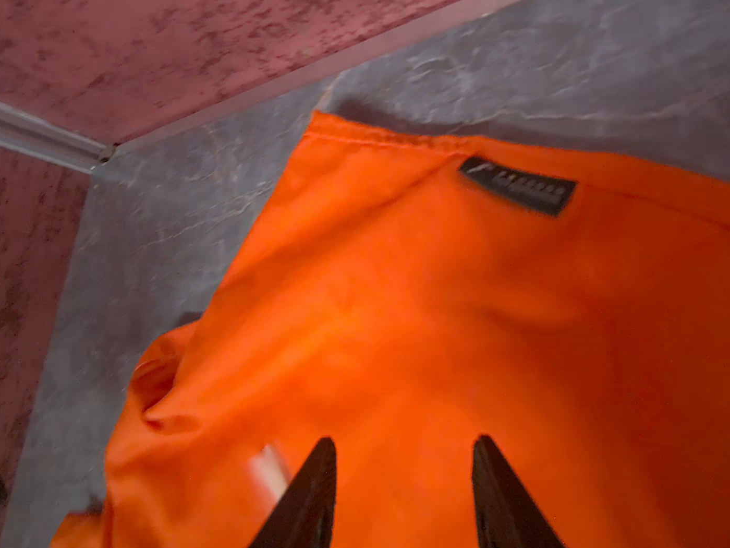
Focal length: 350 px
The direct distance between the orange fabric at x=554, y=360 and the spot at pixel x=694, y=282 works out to 5 centimeters.
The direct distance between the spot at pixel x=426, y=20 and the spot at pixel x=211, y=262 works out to 21 centimeters.
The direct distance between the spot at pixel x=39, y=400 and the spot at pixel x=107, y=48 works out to 38 centimeters.
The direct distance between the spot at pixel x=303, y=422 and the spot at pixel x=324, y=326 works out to 5 centimeters.
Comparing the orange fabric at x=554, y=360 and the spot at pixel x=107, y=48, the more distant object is the spot at pixel x=107, y=48.
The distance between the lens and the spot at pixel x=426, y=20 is 19 centimeters.
